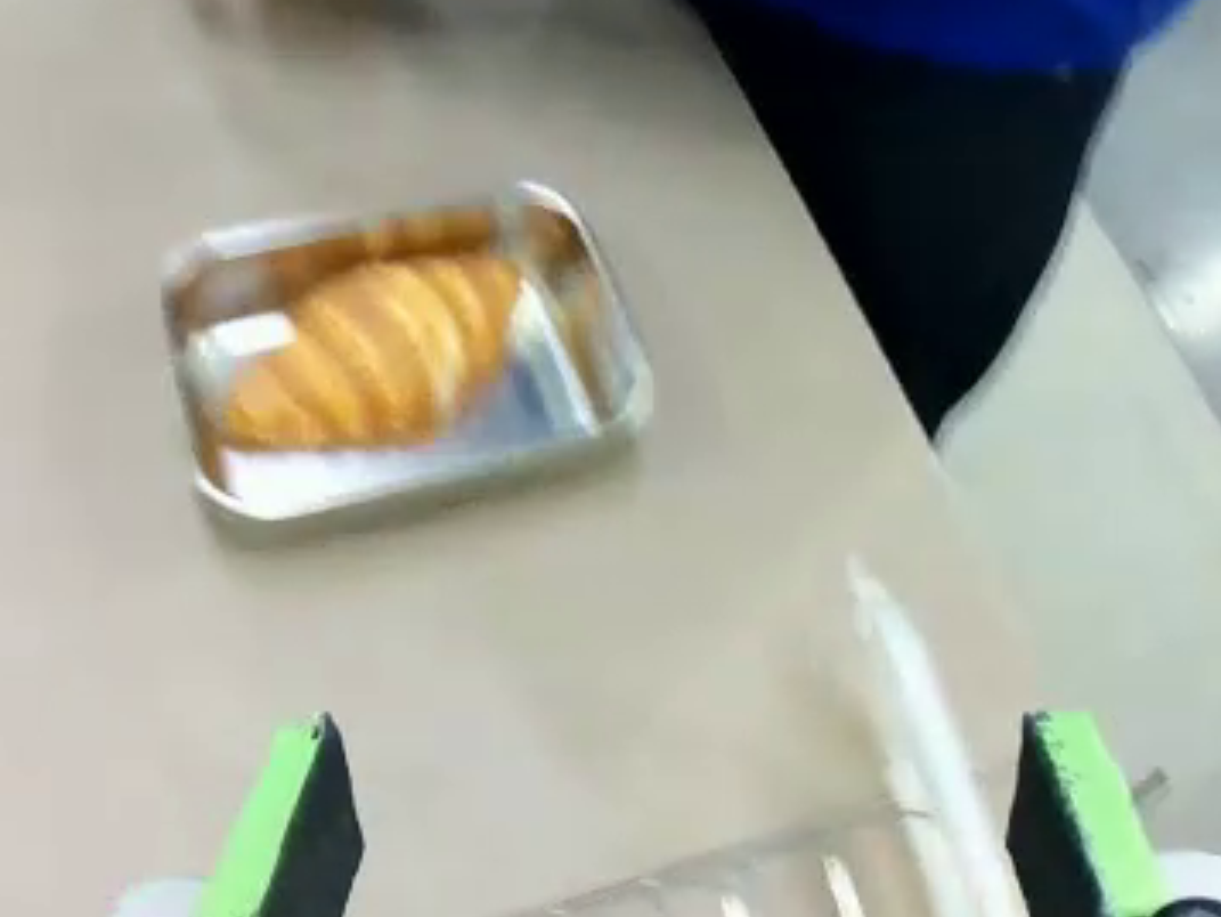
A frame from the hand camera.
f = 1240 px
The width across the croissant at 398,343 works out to 0.076 m.
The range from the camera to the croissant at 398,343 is 0.497 m.
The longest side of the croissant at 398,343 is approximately 0.114 m.
